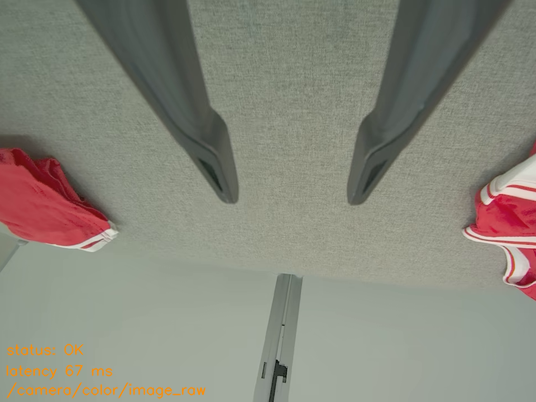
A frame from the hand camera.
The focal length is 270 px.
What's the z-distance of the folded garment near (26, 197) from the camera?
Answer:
11.7 inches
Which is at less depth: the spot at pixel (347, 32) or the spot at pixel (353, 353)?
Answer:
the spot at pixel (347, 32)
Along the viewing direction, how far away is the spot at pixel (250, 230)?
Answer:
13.2 inches
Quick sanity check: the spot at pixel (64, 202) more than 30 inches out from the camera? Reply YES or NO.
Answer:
NO
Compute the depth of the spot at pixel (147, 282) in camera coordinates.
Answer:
33.8 inches
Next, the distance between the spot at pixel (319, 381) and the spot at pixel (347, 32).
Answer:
27.4 inches
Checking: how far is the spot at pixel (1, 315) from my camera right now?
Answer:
35.0 inches
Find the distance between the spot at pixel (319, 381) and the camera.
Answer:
24.0 inches
